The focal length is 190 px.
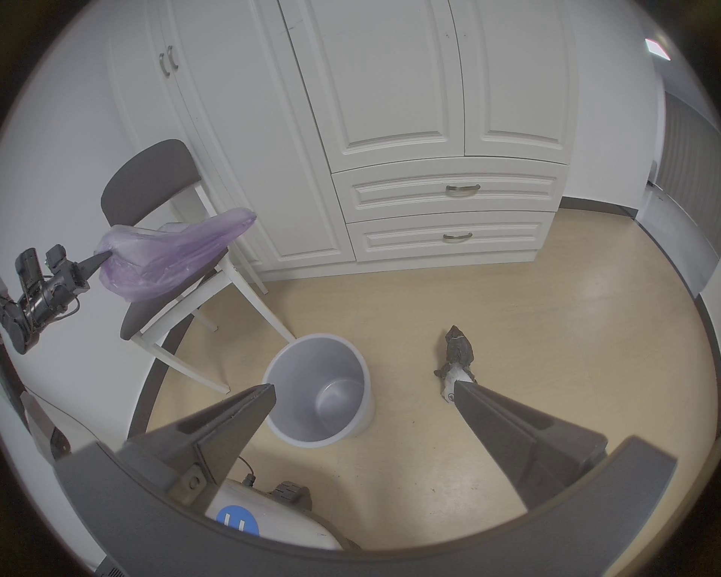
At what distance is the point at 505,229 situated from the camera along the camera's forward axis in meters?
0.60

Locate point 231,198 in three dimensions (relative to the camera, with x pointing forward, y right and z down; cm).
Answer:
(61.2, -48.4, -34.0)

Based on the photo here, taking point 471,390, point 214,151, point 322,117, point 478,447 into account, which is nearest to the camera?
point 471,390

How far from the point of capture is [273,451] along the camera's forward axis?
447 millimetres

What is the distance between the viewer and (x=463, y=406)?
8.0 cm

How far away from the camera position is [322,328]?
725 millimetres

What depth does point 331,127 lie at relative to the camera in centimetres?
43.7

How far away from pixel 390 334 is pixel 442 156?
0.57 metres

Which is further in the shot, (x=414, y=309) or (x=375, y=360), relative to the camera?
(x=414, y=309)

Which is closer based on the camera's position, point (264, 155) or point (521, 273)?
point (264, 155)

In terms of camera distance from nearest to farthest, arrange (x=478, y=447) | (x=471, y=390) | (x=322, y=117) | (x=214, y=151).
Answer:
(x=471, y=390), (x=478, y=447), (x=322, y=117), (x=214, y=151)

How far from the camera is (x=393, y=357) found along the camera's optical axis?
0.59 meters

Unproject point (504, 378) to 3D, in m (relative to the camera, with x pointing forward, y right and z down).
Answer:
(0.457, 0.416, 0.259)

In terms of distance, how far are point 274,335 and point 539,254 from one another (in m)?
1.25

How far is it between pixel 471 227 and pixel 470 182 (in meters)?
0.17

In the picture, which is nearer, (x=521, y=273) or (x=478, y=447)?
(x=478, y=447)

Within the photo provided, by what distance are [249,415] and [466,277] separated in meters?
0.83

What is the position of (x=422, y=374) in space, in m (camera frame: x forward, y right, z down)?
(0.533, 0.182, 0.251)

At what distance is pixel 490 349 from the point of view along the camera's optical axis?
0.53m

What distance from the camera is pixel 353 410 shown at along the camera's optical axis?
0.50 metres

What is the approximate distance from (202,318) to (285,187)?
28.19 inches

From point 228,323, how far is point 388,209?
0.90m

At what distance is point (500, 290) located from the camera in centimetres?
65.3
